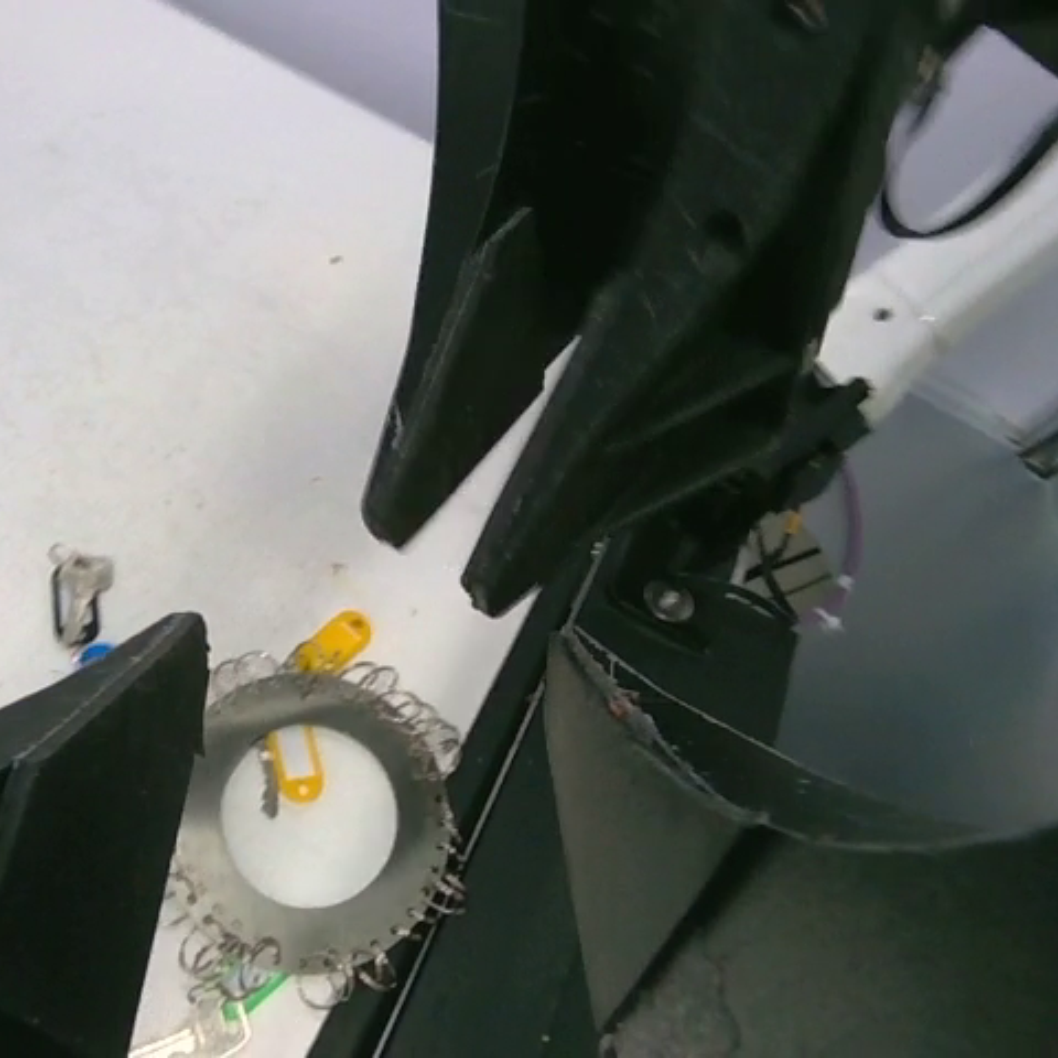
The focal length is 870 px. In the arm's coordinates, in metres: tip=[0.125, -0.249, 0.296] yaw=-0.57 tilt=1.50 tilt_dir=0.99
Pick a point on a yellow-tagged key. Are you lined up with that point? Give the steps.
Yellow-tagged key: at (344, 638)
Spot straight below the gripper: (229, 939)
Offset right in the picture ≈ 0.041 m
Offset up in the picture ≈ 0.151 m
Picture right, in the arm's axes = (cos(yaw), sin(yaw)) = (cos(-0.57), sin(-0.57)) = (0.842, -0.540)
Picture up, in the arm's axes = (-sin(yaw), cos(yaw)) = (0.540, 0.842)
Move = offset right × picture right + offset up × picture up = 0.041 × (0.842, -0.540) + 0.151 × (0.540, 0.842) = (0.116, 0.105) m
Target = tip + move = (0.125, -0.249) + (0.116, 0.105) = (0.241, -0.144) m
Length of the move = √(0.116² + 0.105²) = 0.156 m
Lined up (within 0.02 m)? 0.156 ≥ 0.02, so no
